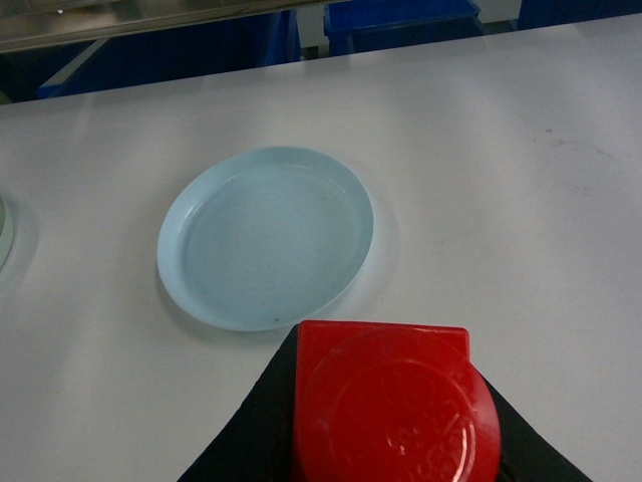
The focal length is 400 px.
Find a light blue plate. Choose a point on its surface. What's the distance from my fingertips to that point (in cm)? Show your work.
Where the fingertips would meet: pixel (366, 339), depth ~ 10.1 cm
Light blue plate: pixel (264, 240), depth ~ 34.7 cm
Ahead = object depth - fingertip depth = 34.7 - 10.1 = 24.6 cm
Right of the fingertips ~ -6.7 cm
Down from the fingertips ~ -3.0 cm
Distance = sqrt(ahead**2 + right**2 + down**2) = sqrt(24.6**2 + (-6.7)**2 + (-3.0)**2) = 25.7 cm
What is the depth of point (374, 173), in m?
0.378
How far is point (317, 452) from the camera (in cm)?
5.9
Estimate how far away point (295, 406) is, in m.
0.071
